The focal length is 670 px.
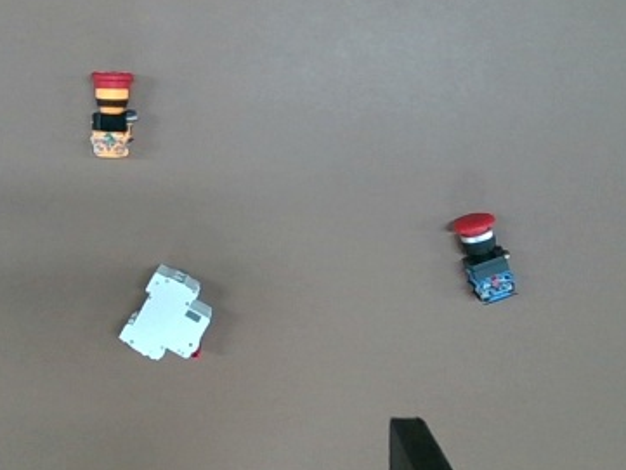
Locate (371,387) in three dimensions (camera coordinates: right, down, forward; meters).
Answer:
(0.056, 0.149, 0.680)

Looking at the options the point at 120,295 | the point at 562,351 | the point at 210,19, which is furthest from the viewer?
the point at 562,351

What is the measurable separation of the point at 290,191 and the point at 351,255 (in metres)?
0.085

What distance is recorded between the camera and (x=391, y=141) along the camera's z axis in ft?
2.079

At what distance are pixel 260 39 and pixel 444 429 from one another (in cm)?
42.0

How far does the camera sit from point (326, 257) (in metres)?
0.651

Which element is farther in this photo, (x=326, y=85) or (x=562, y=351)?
(x=562, y=351)

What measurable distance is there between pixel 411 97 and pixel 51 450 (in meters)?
0.498

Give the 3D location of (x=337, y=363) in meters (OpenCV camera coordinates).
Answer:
(0.022, 0.124, 0.673)

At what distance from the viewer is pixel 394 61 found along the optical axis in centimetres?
62.0

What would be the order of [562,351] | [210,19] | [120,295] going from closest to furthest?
[210,19], [120,295], [562,351]

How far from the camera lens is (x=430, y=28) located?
0.616 meters

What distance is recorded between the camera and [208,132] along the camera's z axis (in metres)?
0.618

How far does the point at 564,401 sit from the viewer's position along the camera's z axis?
2.289 feet

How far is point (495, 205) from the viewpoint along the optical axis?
0.654m

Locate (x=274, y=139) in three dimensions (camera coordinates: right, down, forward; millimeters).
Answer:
(-37, -90, 625)

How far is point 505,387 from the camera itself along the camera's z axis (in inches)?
27.18

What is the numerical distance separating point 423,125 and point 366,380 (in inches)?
9.97

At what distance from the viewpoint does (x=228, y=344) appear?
66.1cm

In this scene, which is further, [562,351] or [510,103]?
[562,351]

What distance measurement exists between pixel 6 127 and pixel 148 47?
0.511ft

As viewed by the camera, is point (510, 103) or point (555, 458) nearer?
point (510, 103)
